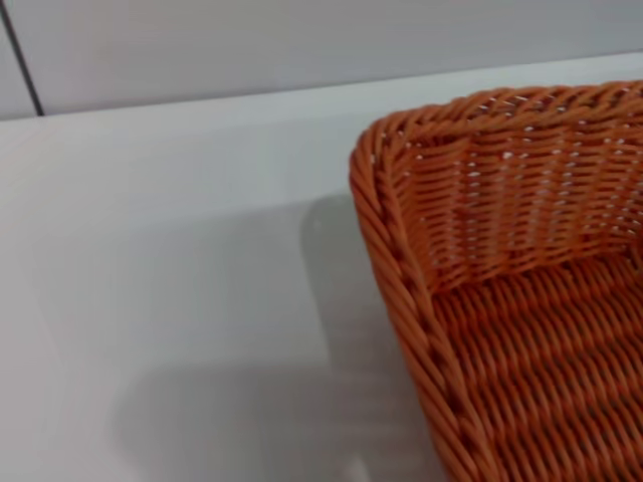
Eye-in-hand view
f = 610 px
Compute the depth of the orange basket near (x=502, y=302) in camera coordinates. Measure in centimeters. Format: JSON
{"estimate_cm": 33.2}
Depth to point (x=438, y=82), please. Measure in centimeters. Format: JSON
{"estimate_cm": 43.5}
Which one is less deep in the scene, point (x=235, y=72) or point (x=358, y=306)? Format: JSON
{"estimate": "point (x=358, y=306)"}
Of the two, point (x=153, y=363) and point (x=453, y=73), which is closest to the camera? Format: JSON
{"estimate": "point (x=153, y=363)"}
Where along the depth axis is point (x=117, y=420), counting from the camera? Measure in centimeters. Format: JSON
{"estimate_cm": 27.9}
Please tell me the depth of point (x=592, y=237) as seen from the camera. Measure in centimeters. Format: JSON
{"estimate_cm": 35.2}
From point (x=453, y=73), how far is the orange basket near (x=502, y=302)? Measure in centimeters. Format: JSON
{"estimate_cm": 18.8}
